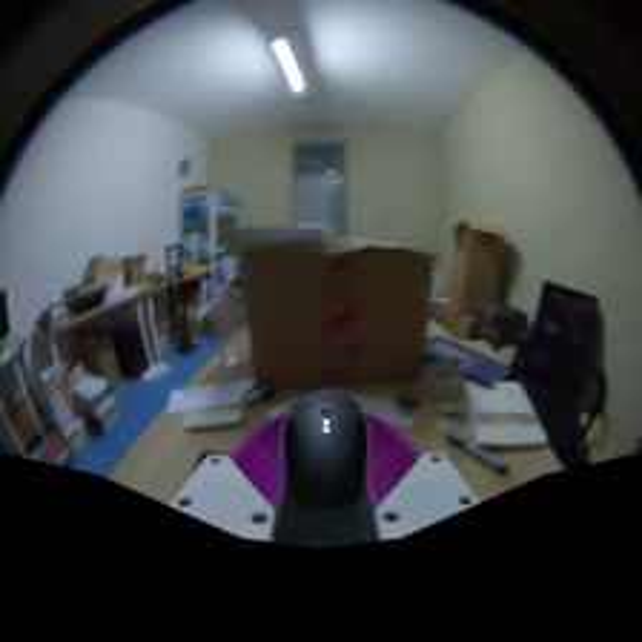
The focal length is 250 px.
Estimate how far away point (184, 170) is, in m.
2.82
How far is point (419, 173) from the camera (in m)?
3.18
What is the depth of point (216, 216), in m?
3.04
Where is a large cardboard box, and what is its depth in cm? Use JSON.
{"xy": [348, 313], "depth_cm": 51.2}
